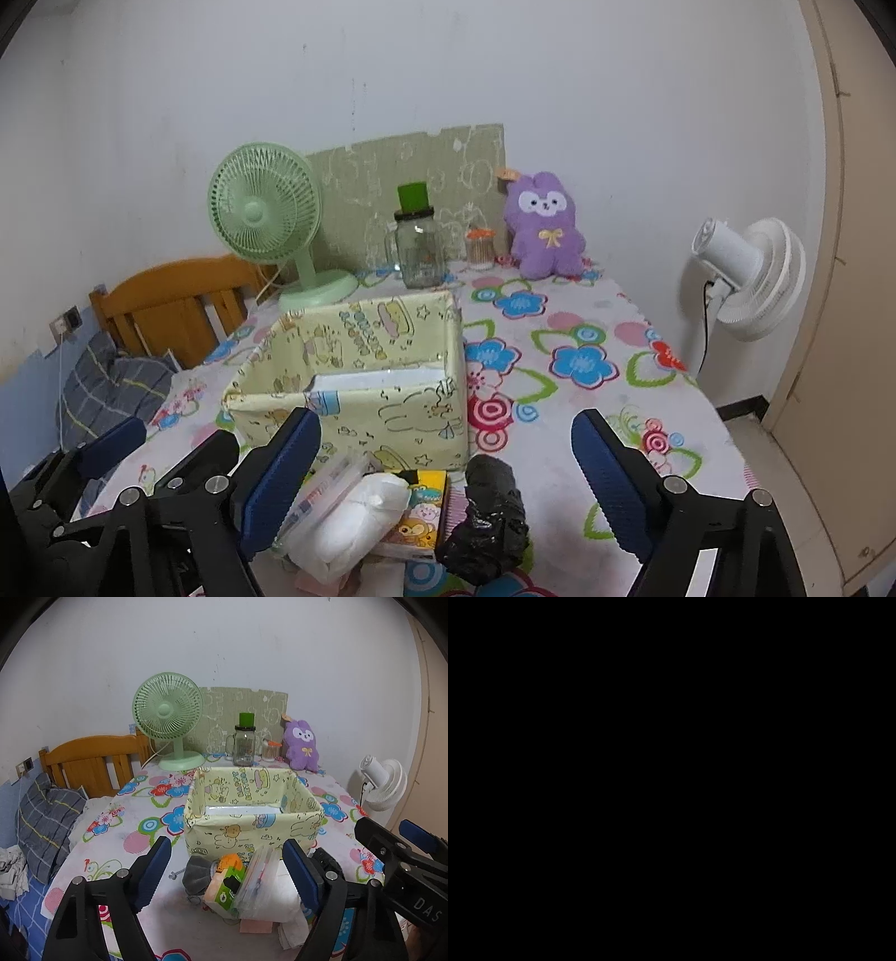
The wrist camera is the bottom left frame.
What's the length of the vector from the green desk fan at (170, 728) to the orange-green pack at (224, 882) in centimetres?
~43.7 cm

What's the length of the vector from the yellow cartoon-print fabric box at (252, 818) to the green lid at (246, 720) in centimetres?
~43.0 cm

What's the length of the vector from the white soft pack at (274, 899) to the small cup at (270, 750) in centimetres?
~56.8 cm

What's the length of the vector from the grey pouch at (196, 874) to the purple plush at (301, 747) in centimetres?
~56.1 cm

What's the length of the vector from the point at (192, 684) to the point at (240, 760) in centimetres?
~30.1 cm

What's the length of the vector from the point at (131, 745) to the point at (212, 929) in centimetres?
~74.4 cm

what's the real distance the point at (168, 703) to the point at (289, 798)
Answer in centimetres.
~39.4 cm

